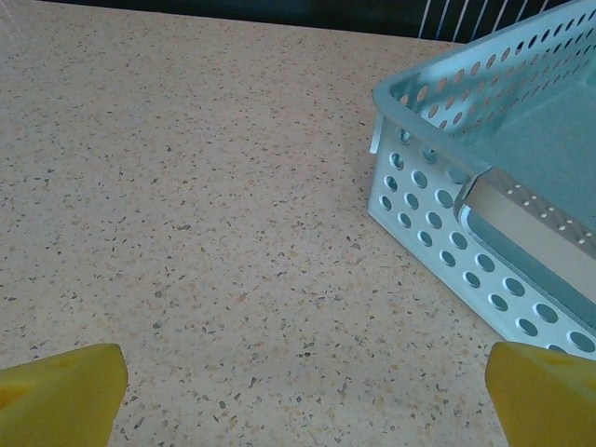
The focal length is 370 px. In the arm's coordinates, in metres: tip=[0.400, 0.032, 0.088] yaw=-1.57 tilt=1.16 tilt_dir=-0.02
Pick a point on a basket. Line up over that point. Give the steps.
Basket: pixel (466, 177)
Spot straight below the gripper: (295, 429)
Error right in the image ≈ 0.063 m
Error up in the image ≈ 0.073 m
Image right, in the arm's axes = (cos(yaw), sin(yaw)) = (cos(-1.57), sin(-1.57)) = (0.001, -1.000)
Image up, in the arm's axes = (-sin(yaw), cos(yaw)) = (1.000, 0.001)
Move = error right * image right + error up * image up = 0.063 * (0.001, -1.000) + 0.073 * (1.000, 0.001) = (0.073, -0.063) m
New position = tip + move = (0.400, 0.032) + (0.073, -0.063) = (0.473, -0.031) m
Length of the move = sqrt(0.073^2 + (-0.063)^2) = 0.096 m
Lined up already (within 0.02 m)? 0.096 >= 0.02, so no
